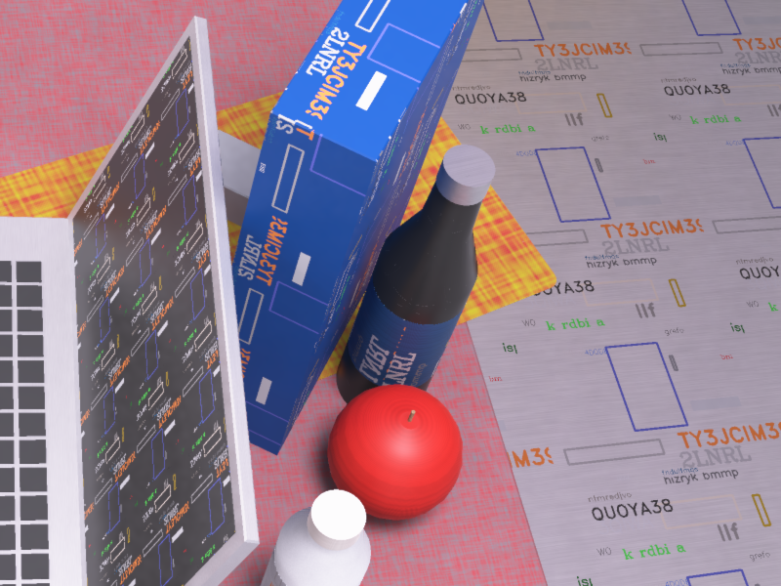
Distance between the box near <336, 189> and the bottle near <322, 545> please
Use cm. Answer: 19 centimeters.
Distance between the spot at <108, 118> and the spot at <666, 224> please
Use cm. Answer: 142 centimeters.
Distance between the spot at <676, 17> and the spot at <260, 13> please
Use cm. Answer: 157 centimeters.
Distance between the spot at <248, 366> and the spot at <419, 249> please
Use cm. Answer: 13 centimeters.
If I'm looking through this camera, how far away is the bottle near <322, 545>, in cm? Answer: 93 centimeters.
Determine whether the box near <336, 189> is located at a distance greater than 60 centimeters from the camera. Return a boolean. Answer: True
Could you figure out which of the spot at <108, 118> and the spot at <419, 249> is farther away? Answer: The spot at <108, 118>.
